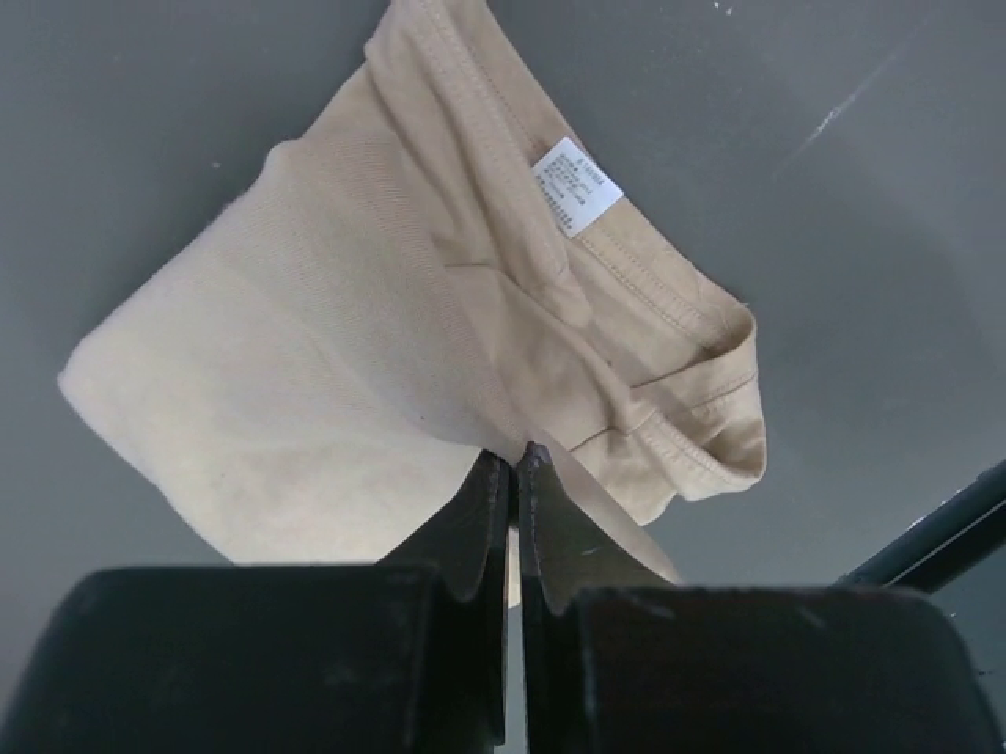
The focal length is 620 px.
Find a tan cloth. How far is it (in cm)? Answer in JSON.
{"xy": [263, 431], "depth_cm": 24.4}
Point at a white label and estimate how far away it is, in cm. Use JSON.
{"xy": [574, 184], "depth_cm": 23.0}
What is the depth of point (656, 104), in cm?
22.9
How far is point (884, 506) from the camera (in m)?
0.301
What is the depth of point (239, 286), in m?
0.216
